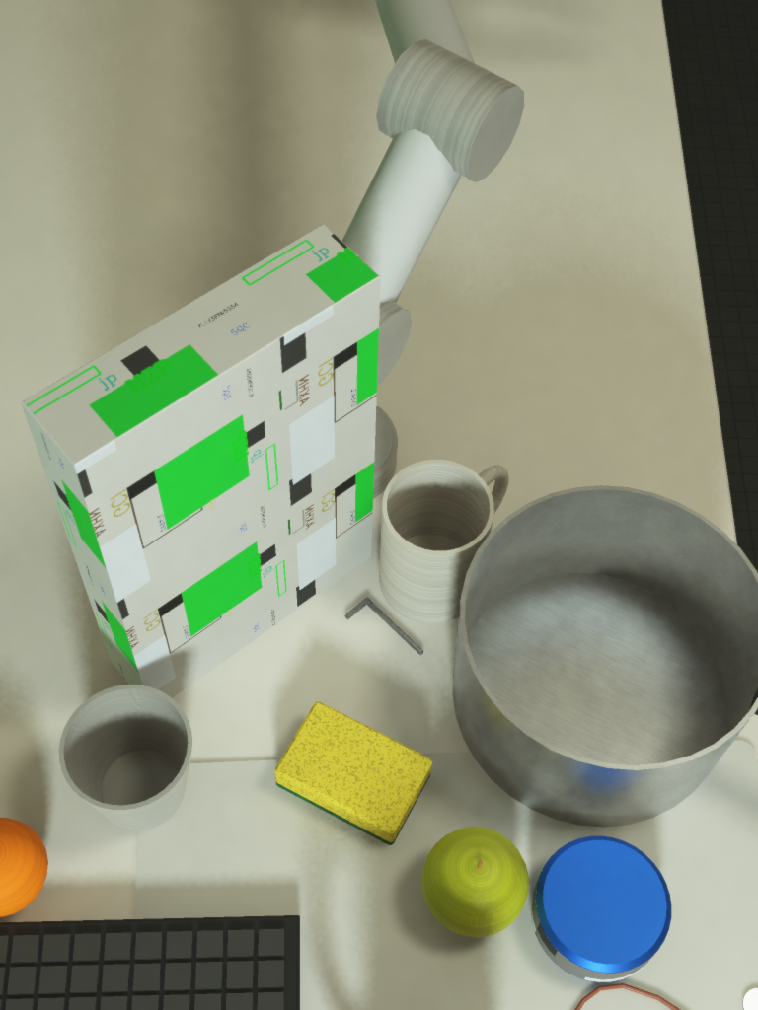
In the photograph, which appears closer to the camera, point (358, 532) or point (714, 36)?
point (358, 532)

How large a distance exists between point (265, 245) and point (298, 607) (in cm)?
35.3

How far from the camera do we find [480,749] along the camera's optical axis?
90.2cm

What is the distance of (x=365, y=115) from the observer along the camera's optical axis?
1.253 m

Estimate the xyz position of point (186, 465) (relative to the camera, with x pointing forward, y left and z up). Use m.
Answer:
(0.742, 0.106, 0.022)

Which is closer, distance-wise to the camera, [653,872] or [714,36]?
[653,872]

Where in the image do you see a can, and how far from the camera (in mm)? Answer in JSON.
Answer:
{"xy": [600, 908], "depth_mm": 840}

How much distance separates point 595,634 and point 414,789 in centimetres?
18.4

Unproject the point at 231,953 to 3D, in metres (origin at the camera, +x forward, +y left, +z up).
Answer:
(0.839, 0.091, -0.278)

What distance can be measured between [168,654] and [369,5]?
0.748 metres

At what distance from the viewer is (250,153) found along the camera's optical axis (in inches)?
48.21

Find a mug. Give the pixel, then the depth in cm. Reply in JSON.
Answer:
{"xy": [436, 523], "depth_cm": 100.1}

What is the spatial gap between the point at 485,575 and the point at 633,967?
26.6cm

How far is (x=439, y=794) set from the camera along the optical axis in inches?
35.93

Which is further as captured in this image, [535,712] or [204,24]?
[204,24]

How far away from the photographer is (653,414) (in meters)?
1.083

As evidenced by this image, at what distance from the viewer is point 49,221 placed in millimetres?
1176

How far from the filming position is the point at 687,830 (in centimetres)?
90.3

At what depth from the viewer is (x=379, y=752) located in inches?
35.37
